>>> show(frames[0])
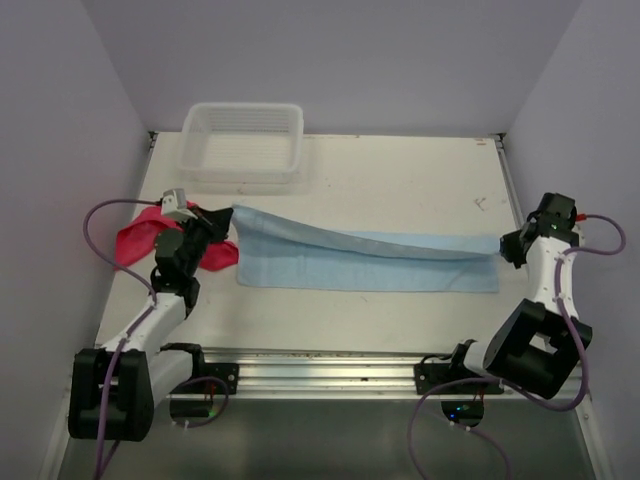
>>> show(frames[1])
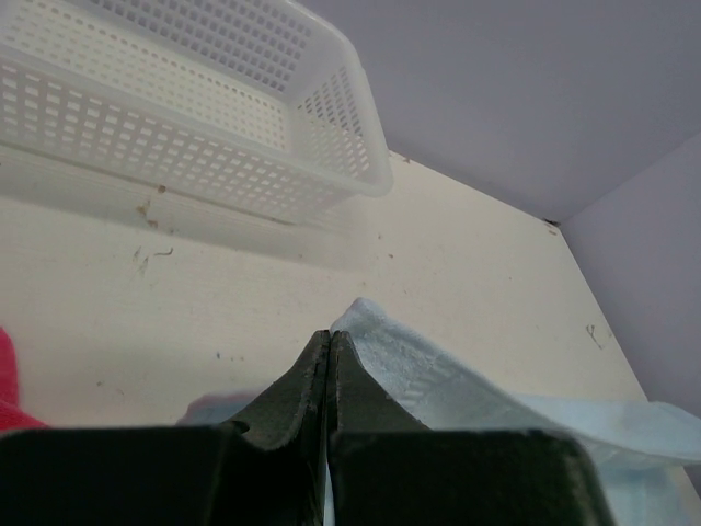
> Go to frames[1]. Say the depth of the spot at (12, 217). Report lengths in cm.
27.7 centimetres
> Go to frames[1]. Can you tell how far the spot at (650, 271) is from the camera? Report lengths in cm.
80.5 centimetres
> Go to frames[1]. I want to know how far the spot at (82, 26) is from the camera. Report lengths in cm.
39.9 centimetres
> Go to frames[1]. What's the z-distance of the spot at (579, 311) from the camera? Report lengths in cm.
74.1 centimetres
